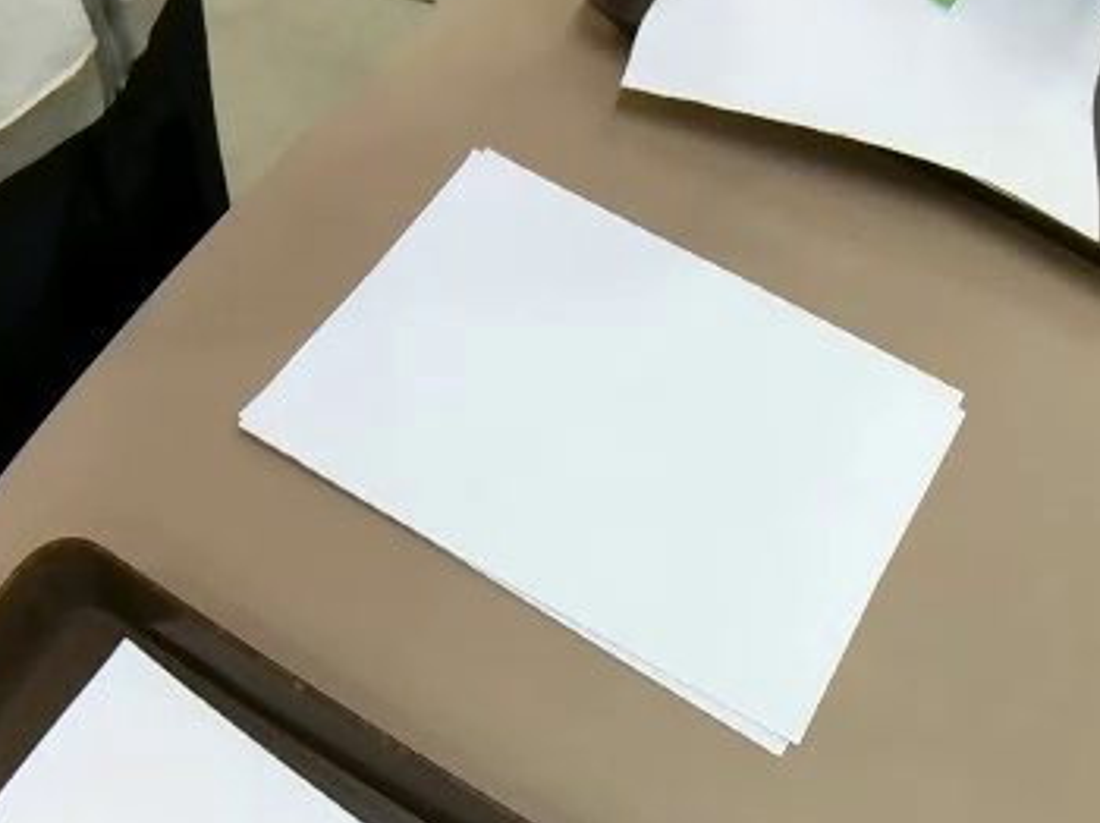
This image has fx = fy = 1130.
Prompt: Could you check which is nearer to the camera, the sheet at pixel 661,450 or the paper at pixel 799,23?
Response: sheet

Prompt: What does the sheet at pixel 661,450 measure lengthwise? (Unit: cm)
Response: 29.2

